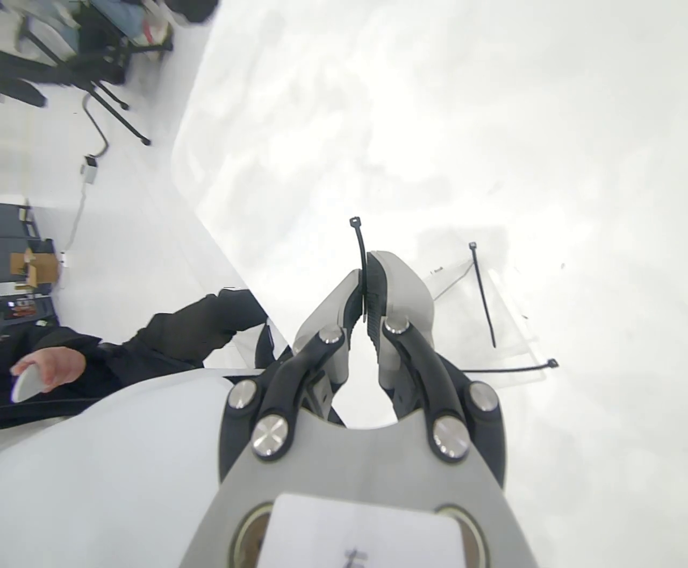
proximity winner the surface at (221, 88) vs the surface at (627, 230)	surface at (627, 230)
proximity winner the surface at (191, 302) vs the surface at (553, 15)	surface at (553, 15)
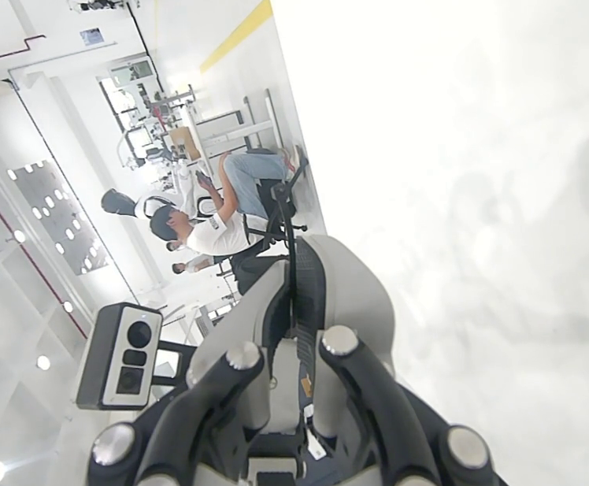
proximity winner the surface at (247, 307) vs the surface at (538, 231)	surface at (247, 307)
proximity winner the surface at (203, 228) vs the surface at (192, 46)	surface at (203, 228)
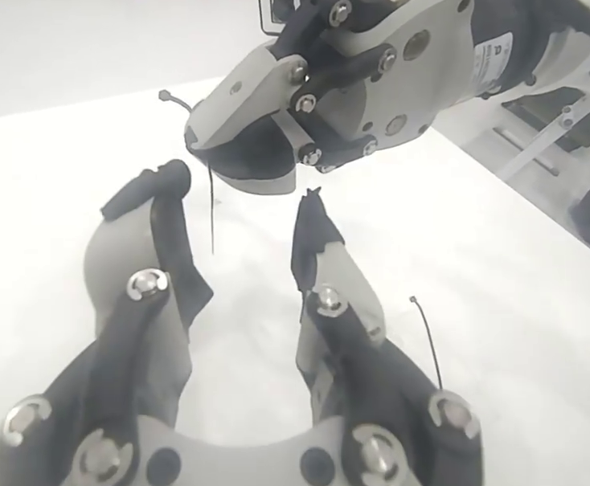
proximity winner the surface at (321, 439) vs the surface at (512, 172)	surface at (321, 439)
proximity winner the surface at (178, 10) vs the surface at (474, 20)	surface at (474, 20)
